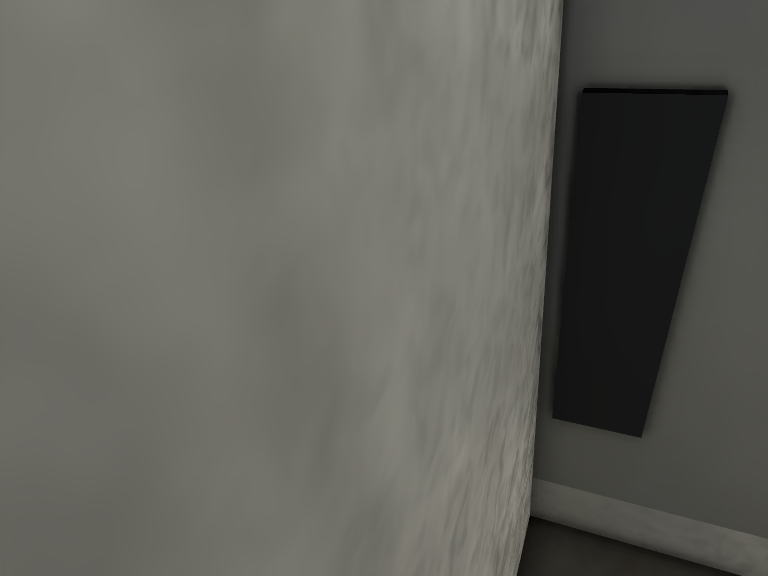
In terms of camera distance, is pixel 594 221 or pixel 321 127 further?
pixel 594 221

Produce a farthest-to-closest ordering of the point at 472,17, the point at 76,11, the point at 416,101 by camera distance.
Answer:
the point at 472,17 → the point at 416,101 → the point at 76,11

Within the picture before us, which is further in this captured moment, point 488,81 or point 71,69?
point 488,81

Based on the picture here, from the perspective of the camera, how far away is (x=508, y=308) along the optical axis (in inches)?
15.38

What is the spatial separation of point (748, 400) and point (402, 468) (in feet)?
1.697

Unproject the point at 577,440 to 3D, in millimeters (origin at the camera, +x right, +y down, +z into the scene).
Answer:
(243, 191, 716)

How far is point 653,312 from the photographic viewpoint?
0.545 metres

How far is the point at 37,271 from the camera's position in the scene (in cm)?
6.7

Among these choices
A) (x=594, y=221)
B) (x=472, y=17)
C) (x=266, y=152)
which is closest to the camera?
(x=266, y=152)

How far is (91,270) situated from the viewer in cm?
7.4

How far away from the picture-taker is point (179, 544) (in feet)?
0.323

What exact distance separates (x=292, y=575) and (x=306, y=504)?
0.057 ft

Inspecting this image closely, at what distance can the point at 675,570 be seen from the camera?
0.775 metres

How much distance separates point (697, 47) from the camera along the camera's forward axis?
0.406 m

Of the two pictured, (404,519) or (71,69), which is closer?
(71,69)

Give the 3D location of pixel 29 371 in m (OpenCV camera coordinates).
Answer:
(-0.042, 0.010, 0.068)

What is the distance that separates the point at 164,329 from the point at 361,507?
114mm

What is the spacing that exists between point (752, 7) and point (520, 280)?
236 mm

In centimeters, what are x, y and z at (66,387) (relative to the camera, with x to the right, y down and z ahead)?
(-4.0, 1.3, 7.3)

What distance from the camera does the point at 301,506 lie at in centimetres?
14.0

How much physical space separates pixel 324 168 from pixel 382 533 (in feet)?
0.452

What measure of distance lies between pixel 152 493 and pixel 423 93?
0.446ft

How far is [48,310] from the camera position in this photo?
69mm
